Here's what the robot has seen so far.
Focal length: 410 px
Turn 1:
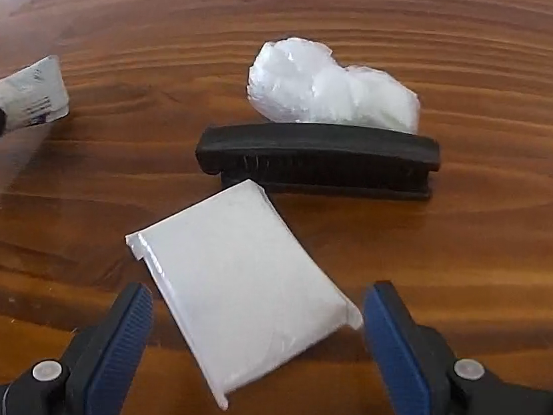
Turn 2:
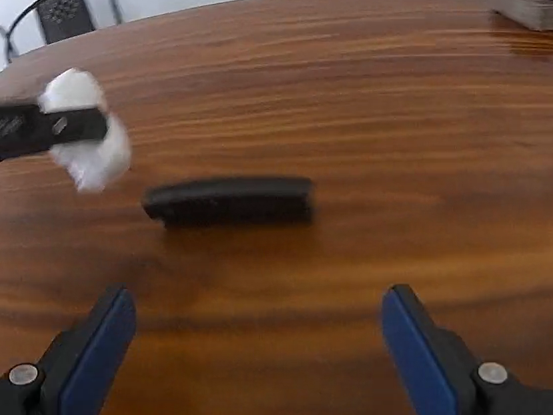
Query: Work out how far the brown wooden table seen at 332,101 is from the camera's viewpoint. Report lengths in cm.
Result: Somewhere near 33.7 cm.
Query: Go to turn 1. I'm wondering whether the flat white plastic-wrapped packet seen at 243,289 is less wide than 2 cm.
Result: nope
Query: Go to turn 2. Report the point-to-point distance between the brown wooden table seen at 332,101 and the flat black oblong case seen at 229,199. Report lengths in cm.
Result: 15.2 cm
